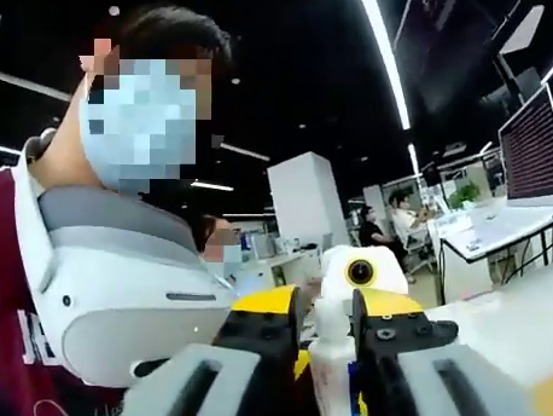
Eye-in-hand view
- Which sits closer to the camera, the surface at (308, 29) or the surface at (309, 270), in this frame?
(1) the surface at (308, 29)
(2) the surface at (309, 270)
- (1) the surface at (308, 29)
- In this photo, does the surface at (301, 211) lie less than 900 cm from the point the shot was taken from?
(1) No
(2) Yes
- (2) Yes
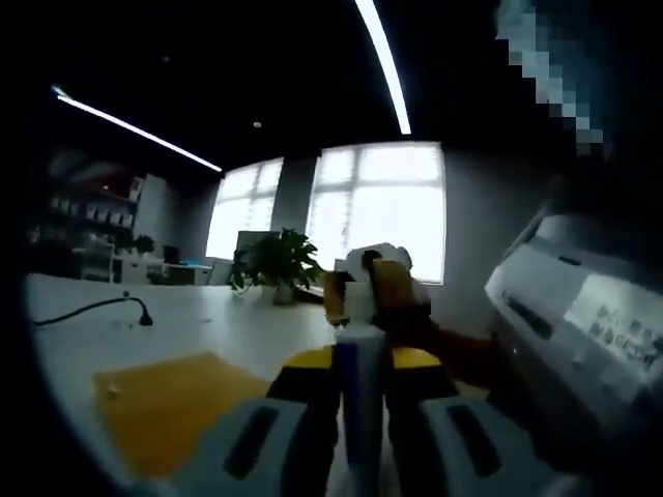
- Which sits closer to the camera, the surface at (288, 196) or the surface at (424, 245), in this frame?
(1) the surface at (424, 245)
(2) the surface at (288, 196)
- (1) the surface at (424, 245)
- In this photo, does the surface at (532, 180) lie less than 400 cm from the point the shot was taken from?
(1) Yes
(2) No
- (1) Yes
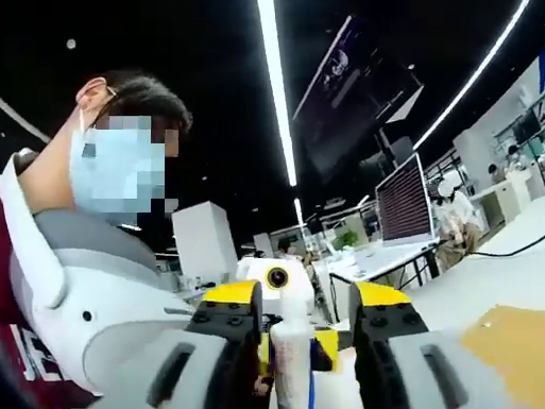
- Which sits closer to the camera, the surface at (328, 86) or the surface at (341, 60), in this frame?
(1) the surface at (328, 86)
(2) the surface at (341, 60)
- (2) the surface at (341, 60)
- In this photo, does the surface at (394, 201) lie less than 100 cm from the point the shot was taken from?
(1) Yes
(2) No
- (1) Yes
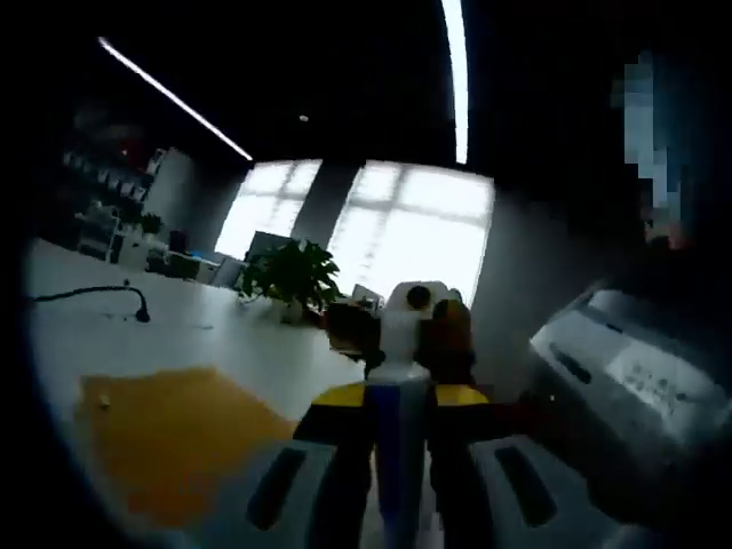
- Which sits closer to the camera, the surface at (471, 268) or the surface at (356, 379), in this frame?
(1) the surface at (471, 268)
(2) the surface at (356, 379)
- (2) the surface at (356, 379)
- In this photo, does the surface at (500, 231) lie less than 200 cm from the point the shot was taken from?
(1) Yes
(2) No
- (2) No
